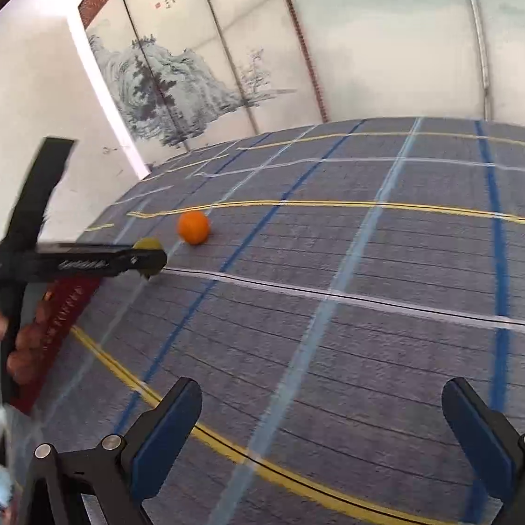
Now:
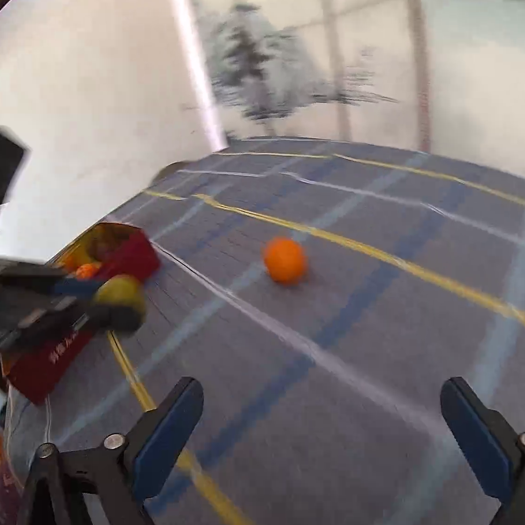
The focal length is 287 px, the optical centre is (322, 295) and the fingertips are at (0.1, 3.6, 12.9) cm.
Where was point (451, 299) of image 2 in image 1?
[325, 213]
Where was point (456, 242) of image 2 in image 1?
[334, 176]
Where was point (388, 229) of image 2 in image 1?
[276, 185]
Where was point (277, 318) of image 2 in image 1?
[192, 268]
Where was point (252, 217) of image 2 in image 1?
[172, 214]
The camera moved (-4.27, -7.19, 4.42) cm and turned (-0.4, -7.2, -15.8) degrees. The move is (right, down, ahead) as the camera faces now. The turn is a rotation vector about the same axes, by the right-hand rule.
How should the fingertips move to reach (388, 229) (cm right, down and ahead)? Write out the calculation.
In image 1: (276, 185)
Lens distortion: too large to triangulate
Depth ~ 27.8 cm
Right of the camera ~ 6.6 cm
Down from the camera ~ -6.6 cm
From the fingertips = (right, down, depth) - fingertips = (6.6, -6.6, 27.8) - (0.1, 3.6, 12.9) = (6.5, -10.2, 14.9) cm
Between the fingers? no
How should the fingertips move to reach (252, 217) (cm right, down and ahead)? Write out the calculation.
In image 1: (172, 214)
Lens distortion: too large to triangulate
Depth ~ 33.8 cm
Right of the camera ~ -8.6 cm
Down from the camera ~ -9.6 cm
From the fingertips = (right, down, depth) - fingertips = (-8.6, -9.6, 33.8) - (0.1, 3.6, 12.9) = (-8.7, -13.2, 20.9) cm
Between the fingers? no
